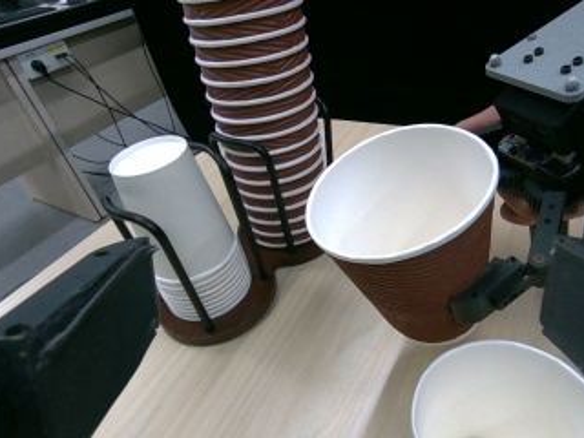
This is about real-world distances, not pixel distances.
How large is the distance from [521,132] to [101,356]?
0.230 meters

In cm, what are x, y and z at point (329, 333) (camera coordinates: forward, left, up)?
(30.7, -3.0, -8.9)

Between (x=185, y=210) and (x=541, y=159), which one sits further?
(x=185, y=210)

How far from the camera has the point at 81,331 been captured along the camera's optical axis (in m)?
0.063

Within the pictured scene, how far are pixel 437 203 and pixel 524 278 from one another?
59 millimetres

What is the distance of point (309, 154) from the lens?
0.330m

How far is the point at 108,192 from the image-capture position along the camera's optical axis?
178.0cm

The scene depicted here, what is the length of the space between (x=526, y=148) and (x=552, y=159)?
16mm

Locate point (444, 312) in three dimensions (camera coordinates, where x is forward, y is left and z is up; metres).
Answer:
(0.204, -0.081, -0.050)

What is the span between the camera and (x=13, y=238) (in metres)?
1.720

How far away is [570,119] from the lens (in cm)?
18.1

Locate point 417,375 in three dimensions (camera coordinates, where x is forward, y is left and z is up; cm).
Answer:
(26.6, -8.6, -10.7)

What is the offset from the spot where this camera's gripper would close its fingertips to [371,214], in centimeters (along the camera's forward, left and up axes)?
(11.2, -2.9, 1.0)

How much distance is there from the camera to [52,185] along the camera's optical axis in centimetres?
168.8

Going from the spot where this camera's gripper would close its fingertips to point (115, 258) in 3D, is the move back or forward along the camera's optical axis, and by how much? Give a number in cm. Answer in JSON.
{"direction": "back", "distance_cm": 3.5}

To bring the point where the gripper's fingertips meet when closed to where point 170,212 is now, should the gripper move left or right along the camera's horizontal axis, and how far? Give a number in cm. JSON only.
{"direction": "left", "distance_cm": 9.7}

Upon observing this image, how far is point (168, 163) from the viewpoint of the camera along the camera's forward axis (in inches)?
10.18

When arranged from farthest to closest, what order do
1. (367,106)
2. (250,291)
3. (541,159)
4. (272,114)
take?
(367,106) > (250,291) > (272,114) > (541,159)

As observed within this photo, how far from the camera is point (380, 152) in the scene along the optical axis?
0.704 ft

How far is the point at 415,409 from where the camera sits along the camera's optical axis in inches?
6.42

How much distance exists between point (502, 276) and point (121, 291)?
0.174m

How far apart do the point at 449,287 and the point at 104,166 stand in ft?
6.782

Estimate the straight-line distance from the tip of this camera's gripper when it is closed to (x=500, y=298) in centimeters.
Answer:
11.4

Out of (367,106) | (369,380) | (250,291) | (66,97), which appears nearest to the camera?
(369,380)

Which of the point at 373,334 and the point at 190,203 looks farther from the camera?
the point at 373,334

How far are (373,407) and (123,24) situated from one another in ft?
5.670

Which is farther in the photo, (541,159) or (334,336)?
(334,336)
